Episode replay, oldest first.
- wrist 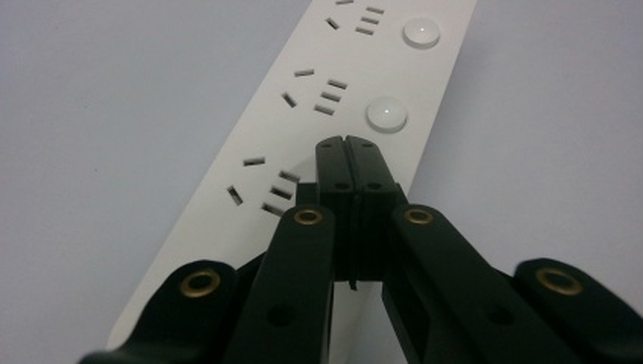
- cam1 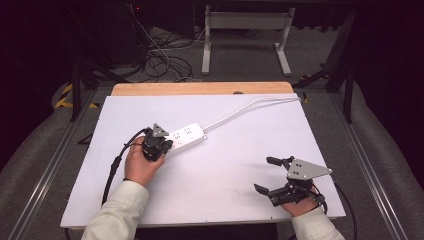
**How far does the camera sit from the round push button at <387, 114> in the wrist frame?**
~12.3 cm

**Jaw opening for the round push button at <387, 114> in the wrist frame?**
~1.5 cm

